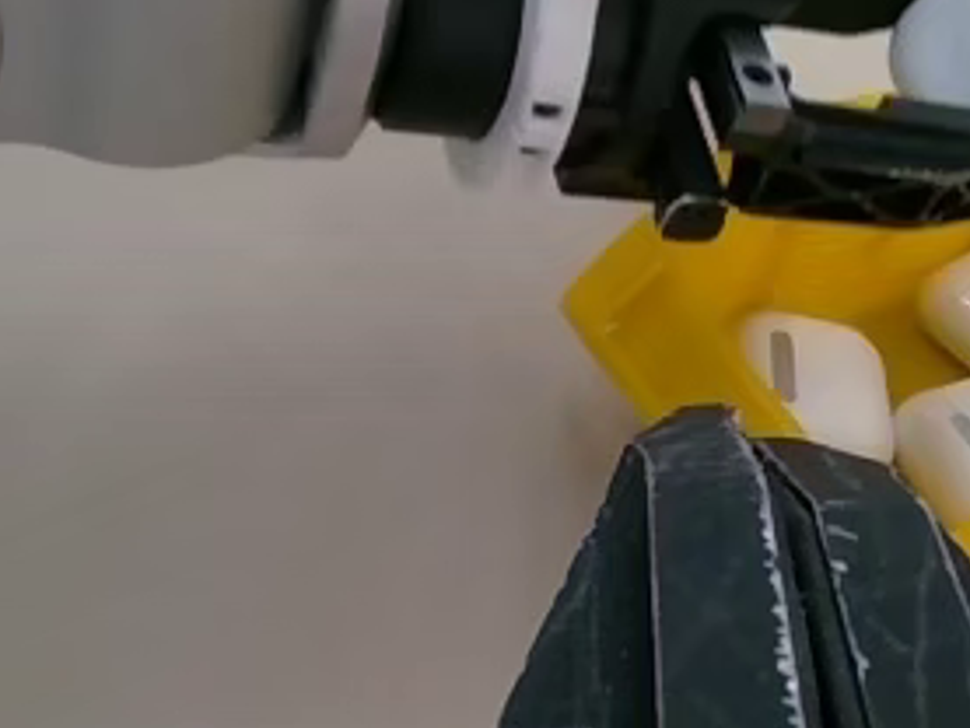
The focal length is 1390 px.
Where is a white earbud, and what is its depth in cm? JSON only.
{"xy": [821, 369], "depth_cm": 32.4}
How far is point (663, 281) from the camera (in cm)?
30.0
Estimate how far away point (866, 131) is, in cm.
25.3
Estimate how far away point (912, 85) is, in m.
0.295
